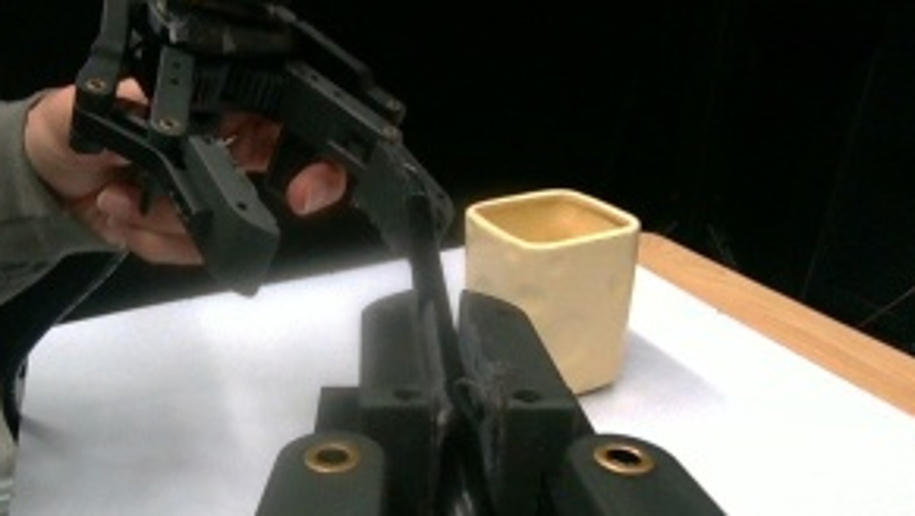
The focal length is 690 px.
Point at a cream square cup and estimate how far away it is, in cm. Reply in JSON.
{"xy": [573, 297], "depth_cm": 38.2}
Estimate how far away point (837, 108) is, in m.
1.35
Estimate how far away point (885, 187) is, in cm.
132.6
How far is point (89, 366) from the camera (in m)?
0.50
